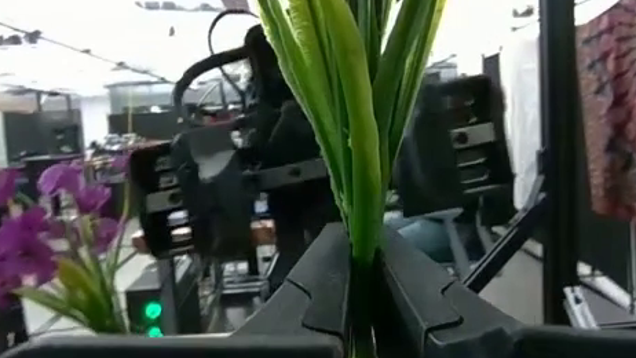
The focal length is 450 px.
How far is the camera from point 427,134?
0.611ft

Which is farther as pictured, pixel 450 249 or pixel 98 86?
pixel 98 86

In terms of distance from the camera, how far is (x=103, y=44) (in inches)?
192.78

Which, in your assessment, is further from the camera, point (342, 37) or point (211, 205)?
point (211, 205)

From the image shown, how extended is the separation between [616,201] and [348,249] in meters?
3.13

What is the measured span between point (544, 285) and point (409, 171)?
21.07 inches

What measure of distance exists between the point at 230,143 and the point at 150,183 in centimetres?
3.9

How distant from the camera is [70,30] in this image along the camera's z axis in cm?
487.0

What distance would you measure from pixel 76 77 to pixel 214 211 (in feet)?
17.48

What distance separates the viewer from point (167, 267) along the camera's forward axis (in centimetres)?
170.3

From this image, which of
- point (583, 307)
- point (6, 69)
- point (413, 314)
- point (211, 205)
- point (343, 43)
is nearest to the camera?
point (413, 314)

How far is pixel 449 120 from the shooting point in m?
0.20

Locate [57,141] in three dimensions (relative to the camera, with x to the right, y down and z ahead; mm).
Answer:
(-2768, -402, 4695)

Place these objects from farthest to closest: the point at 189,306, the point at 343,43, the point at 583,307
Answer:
the point at 189,306 > the point at 583,307 > the point at 343,43

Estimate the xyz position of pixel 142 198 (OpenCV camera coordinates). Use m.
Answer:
(-0.078, 0.009, 0.198)

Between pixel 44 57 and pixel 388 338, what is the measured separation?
5509 millimetres

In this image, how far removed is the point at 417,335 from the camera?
63 mm

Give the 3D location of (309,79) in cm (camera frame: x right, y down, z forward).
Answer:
(-0.2, -2.1, 9.5)

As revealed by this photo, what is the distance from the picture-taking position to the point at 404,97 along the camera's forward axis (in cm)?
9.9

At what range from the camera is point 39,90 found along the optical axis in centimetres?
461.3

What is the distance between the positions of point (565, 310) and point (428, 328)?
25.57 inches

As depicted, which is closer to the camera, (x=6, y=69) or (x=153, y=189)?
(x=153, y=189)

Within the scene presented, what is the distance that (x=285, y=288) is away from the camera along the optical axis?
0.237 ft
